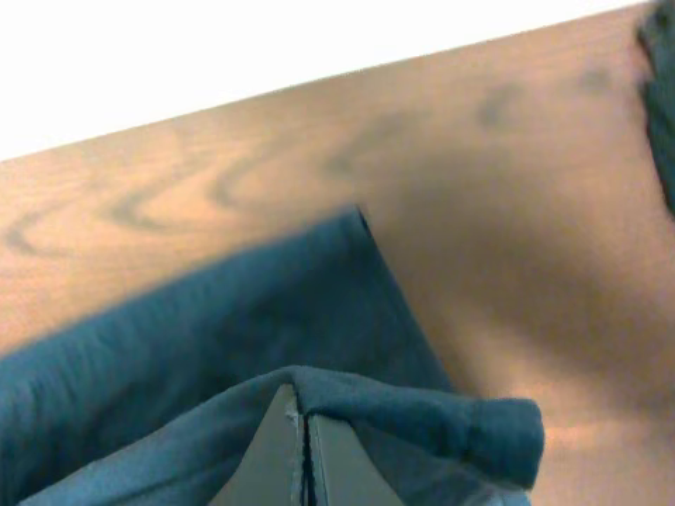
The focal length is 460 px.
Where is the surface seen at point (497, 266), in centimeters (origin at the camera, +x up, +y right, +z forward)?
(-1.0, 11.8, 35.0)

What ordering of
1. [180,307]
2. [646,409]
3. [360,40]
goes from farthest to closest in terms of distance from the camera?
1. [360,40]
2. [180,307]
3. [646,409]

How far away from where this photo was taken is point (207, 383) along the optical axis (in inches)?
13.33

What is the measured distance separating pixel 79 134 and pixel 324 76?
0.248 m

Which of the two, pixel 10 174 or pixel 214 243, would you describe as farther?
pixel 10 174

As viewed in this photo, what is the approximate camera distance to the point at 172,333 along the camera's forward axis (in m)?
0.354

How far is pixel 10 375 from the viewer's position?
35.2cm

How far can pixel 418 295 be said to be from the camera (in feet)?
1.141

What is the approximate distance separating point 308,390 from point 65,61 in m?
0.394

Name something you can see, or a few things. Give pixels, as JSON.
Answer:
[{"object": "navy cloth", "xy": [419, 413]}]

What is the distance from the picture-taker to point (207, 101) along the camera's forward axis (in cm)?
42.9

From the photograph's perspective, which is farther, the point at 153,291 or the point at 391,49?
the point at 391,49

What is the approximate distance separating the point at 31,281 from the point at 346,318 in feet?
0.928

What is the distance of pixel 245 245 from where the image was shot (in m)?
0.377

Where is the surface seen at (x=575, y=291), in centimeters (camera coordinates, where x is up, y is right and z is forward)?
(-2.8, 16.9, 33.8)

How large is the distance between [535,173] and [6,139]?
48.5 cm

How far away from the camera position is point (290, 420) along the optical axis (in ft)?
0.241

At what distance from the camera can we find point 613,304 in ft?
1.091
